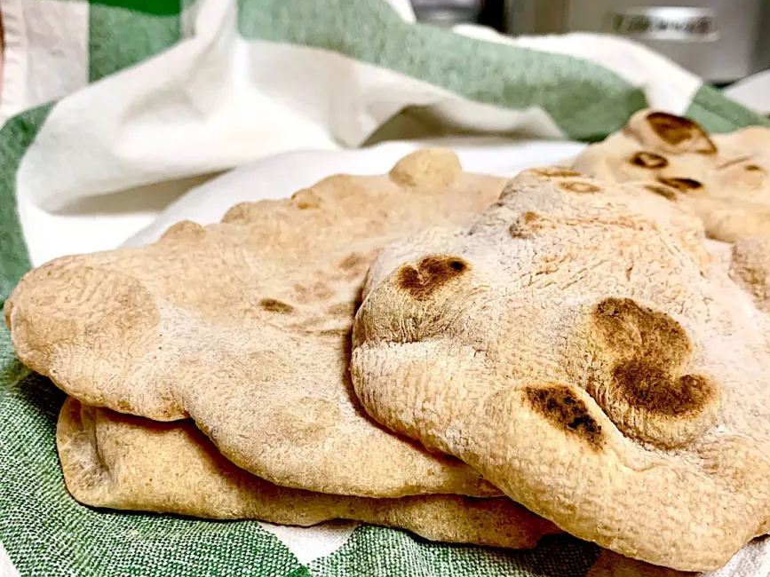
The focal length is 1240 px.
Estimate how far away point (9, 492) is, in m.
0.442
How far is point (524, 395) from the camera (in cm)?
41.6
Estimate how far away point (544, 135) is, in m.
0.653
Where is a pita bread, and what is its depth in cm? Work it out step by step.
Position in the image: (238, 494)
Edges: (57, 446), (555, 531)
Apparent size = sqrt((555 - 57)**2 + (531 - 446)**2) = 505 px
True size ~ 17.9 cm
Depth = focal length * true size / apparent size = 1240 * 17.9 / 505 = 44.0 cm
